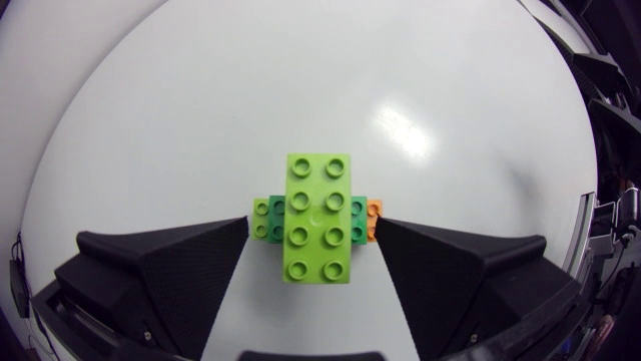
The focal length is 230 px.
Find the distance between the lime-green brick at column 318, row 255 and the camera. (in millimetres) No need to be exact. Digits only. 96
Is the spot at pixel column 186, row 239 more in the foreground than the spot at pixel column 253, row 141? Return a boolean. True
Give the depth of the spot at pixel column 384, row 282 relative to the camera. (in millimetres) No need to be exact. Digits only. 176
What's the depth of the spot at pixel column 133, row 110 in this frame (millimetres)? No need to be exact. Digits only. 235
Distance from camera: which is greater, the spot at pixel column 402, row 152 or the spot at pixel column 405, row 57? spot at pixel column 405, row 57
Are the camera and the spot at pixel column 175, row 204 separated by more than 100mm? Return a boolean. True
